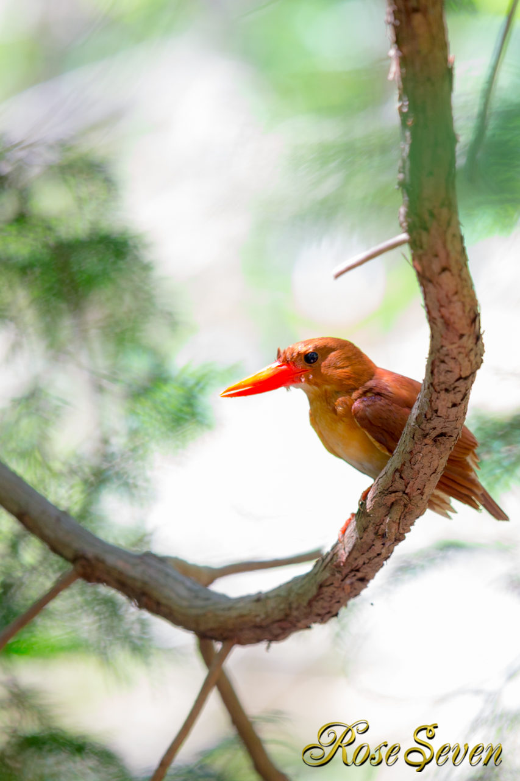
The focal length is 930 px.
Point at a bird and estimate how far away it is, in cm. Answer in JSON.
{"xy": [366, 414], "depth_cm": 54.8}
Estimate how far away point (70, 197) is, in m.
0.752
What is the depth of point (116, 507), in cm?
77.5
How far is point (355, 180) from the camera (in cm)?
75.2
